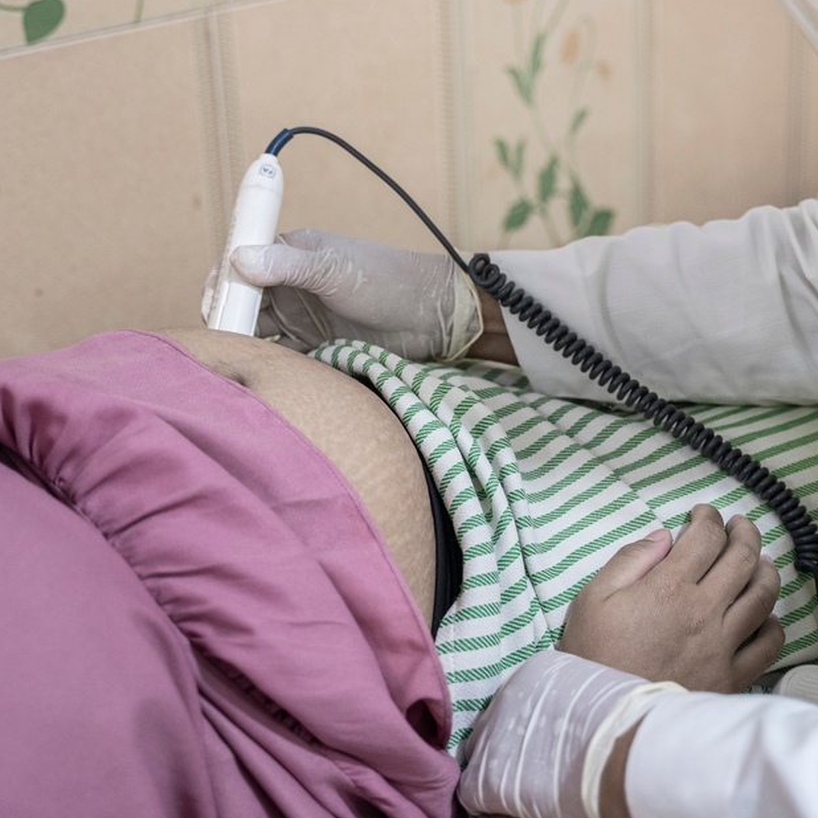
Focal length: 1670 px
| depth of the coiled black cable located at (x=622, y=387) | 115 centimetres |
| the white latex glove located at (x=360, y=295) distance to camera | 112 centimetres |
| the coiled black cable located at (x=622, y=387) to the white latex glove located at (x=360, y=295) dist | 19 centimetres |
